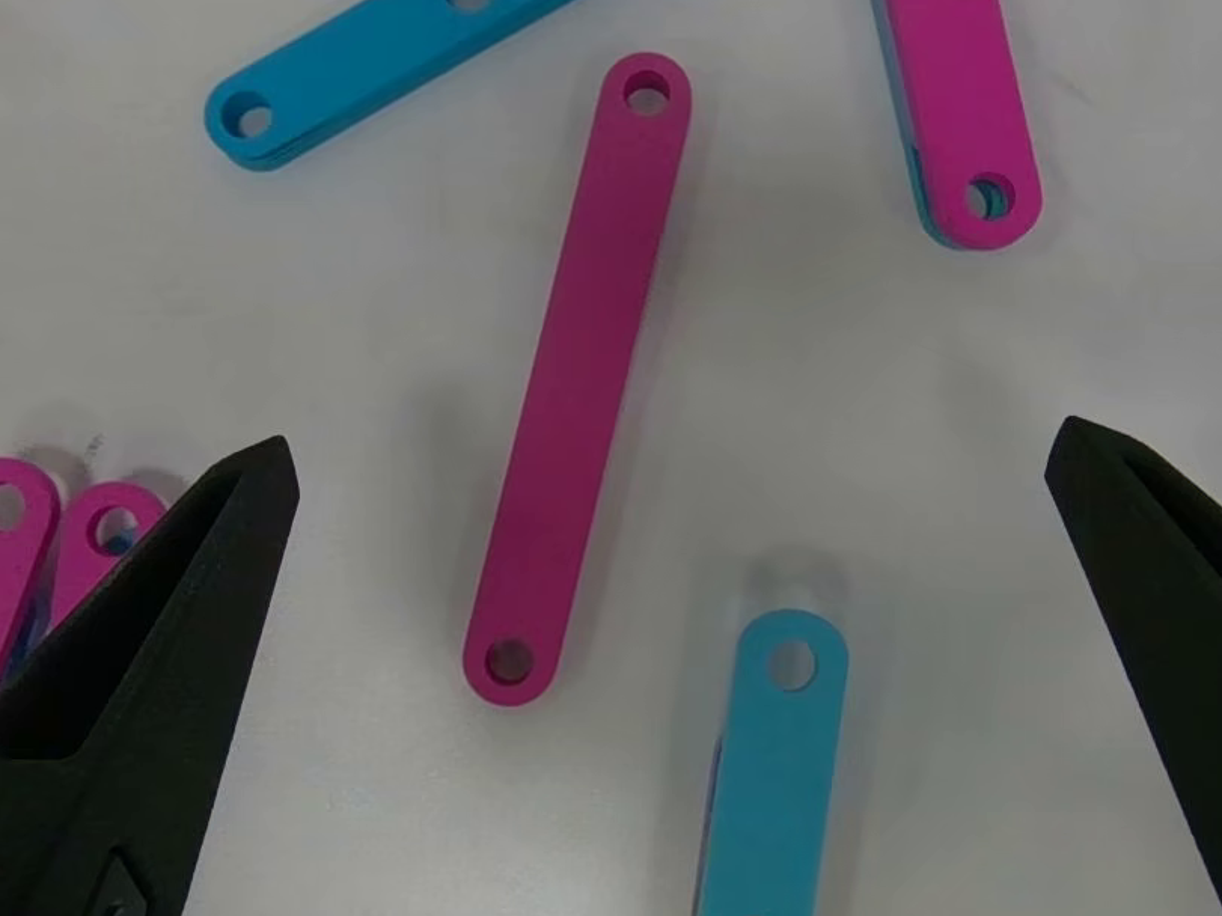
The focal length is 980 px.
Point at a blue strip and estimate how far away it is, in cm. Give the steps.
Position in the image: (781, 722)
Edges: (711, 808), (824, 824)
Apparent span = √((824 - 711)² + (824 - 808)²) = 114 px
Real span ≈ 2.0 cm
Distance from the camera = focal length · real span / apparent span = 980 · 2.0 / 114 = 17.2 cm
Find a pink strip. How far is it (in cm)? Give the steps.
Position in the image: (600, 288)
Edges: (498, 704), (657, 54)
Apparent span = √((657 - 498)² + (704 - 54)²) = 669 px
Real span ≈ 12.8 cm
Distance from the camera = focal length · real span / apparent span = 980 · 12.8 / 669 = 18.8 cm
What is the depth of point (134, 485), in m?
0.182
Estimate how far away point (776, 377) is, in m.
0.192
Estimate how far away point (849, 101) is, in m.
0.197
